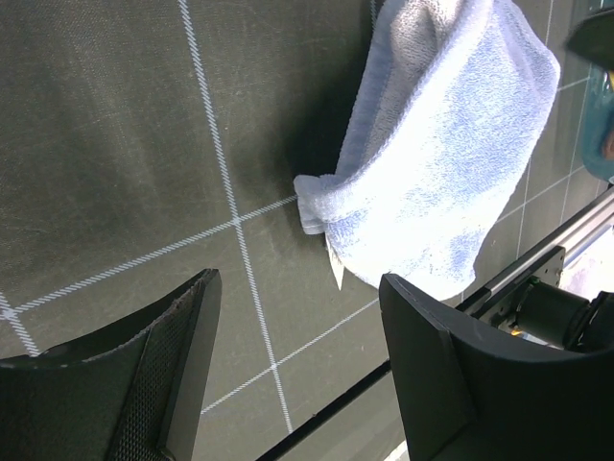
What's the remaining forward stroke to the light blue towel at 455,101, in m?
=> 0.093 meters forward.
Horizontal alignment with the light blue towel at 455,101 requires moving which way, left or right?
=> Confirmed: right.
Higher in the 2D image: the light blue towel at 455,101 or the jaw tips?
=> The light blue towel at 455,101 is higher in the 2D image.
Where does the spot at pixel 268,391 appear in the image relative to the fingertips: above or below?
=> The spot at pixel 268,391 appears below the fingertips in the image.
